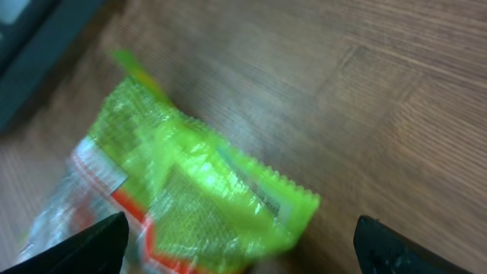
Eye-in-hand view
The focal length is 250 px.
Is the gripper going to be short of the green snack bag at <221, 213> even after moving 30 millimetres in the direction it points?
no
